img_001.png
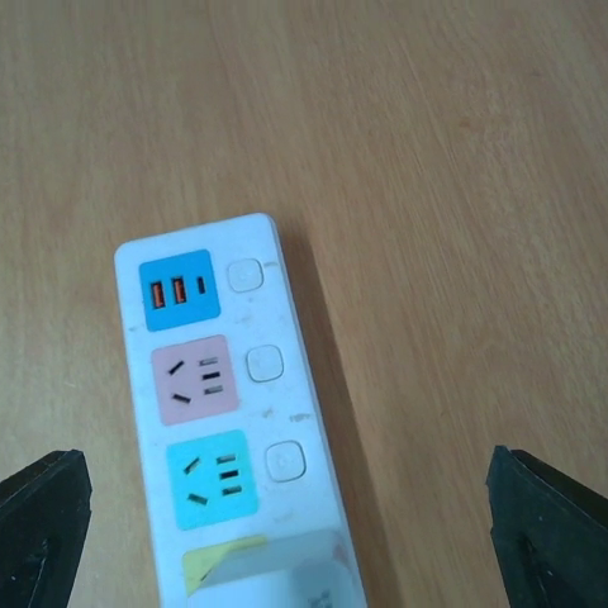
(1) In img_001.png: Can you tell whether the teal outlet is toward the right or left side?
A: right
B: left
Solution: B: left
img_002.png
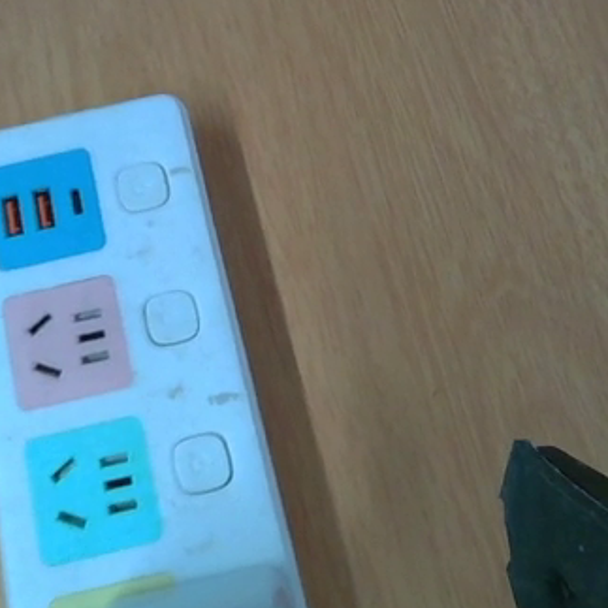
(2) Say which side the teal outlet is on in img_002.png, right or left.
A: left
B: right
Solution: A: left
